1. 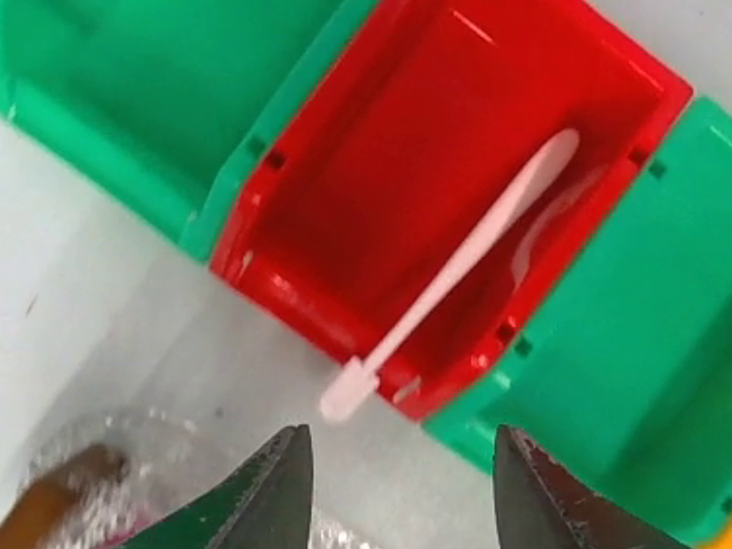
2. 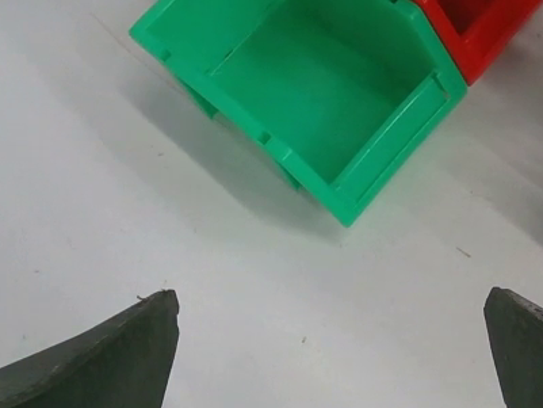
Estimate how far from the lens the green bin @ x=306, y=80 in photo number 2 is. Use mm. 401 millimeters
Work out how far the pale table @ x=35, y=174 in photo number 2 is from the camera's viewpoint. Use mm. 448 millimeters
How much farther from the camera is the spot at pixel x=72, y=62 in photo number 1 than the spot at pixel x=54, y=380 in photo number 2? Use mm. 269 millimeters
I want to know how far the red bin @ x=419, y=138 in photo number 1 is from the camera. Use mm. 385 millimeters
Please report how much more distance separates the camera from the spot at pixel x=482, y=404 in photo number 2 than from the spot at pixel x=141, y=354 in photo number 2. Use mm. 172 millimeters
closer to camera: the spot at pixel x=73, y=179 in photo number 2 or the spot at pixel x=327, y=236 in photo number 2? the spot at pixel x=327, y=236 in photo number 2
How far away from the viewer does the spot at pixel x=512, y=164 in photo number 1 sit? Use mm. 386 millimeters
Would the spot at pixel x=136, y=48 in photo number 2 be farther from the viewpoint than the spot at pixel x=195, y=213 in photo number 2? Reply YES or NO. YES
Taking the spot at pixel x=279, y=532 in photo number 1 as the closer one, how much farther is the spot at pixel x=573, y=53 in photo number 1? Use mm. 232 millimeters
